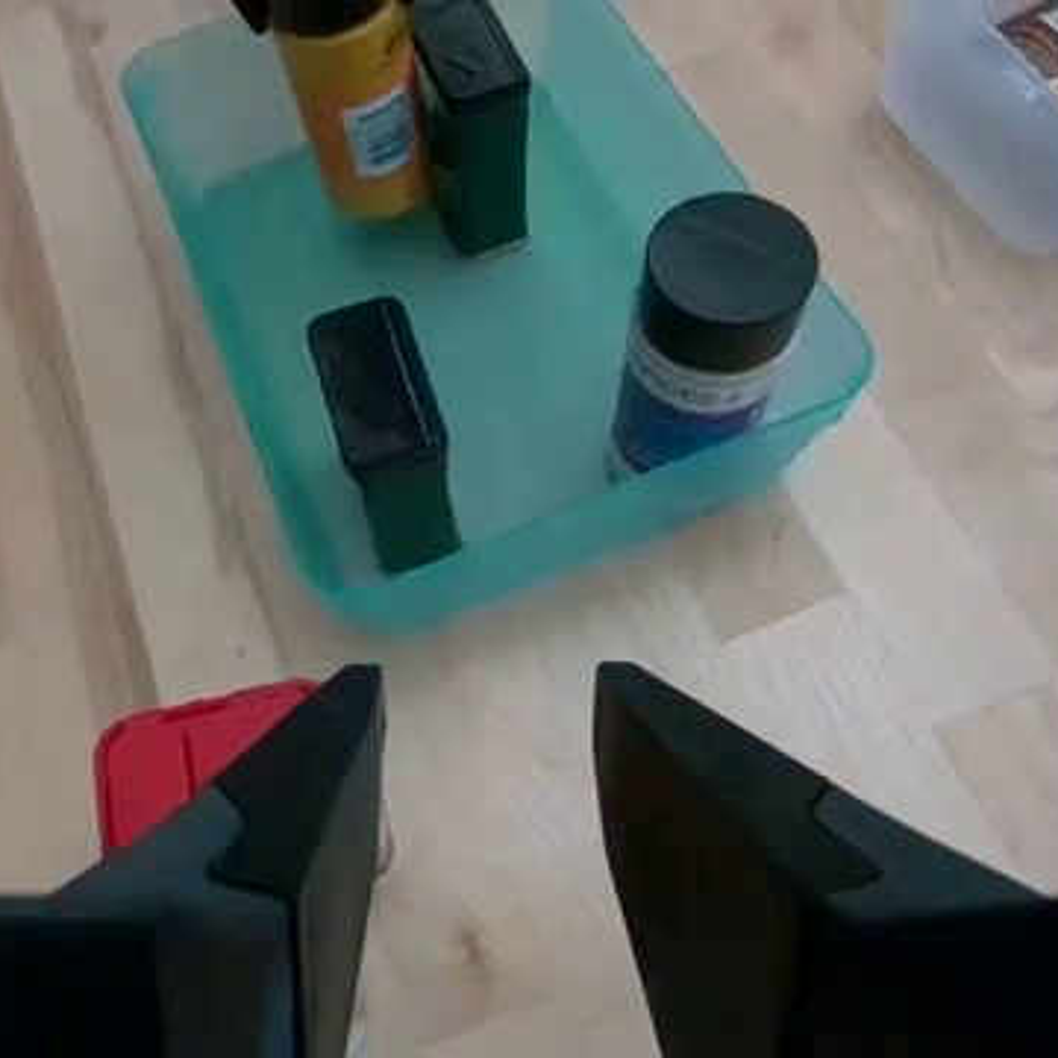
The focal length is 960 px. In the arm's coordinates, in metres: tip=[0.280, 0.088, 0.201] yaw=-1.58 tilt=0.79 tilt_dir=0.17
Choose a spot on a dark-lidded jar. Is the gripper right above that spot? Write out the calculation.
Dark-lidded jar: pixel (733, 260)
Spot straight below the gripper: (554, 860)
Error right in the picture ≈ 0.059 m
Error up in the picture ≈ 0.139 m
Picture right, in the arm's axes = (cos(yaw), sin(yaw)) = (cos(-1.58), sin(-1.58)) = (-0.009, -1.000)
Picture up, in the arm's axes = (-sin(yaw), cos(yaw)) = (1.000, -0.009)
Move = error right × picture right + error up × picture up = 0.059 × (-0.009, -1.000) + 0.139 × (1.000, -0.009) = (0.138, -0.060) m
Goal = tip + move = (0.280, 0.088) + (0.138, -0.060) = (0.418, 0.028) m
Length of the move = √(0.138² + (-0.060)²) = 0.150 m
Lined up (within 0.02 m)? 0.150 ≥ 0.02, so no
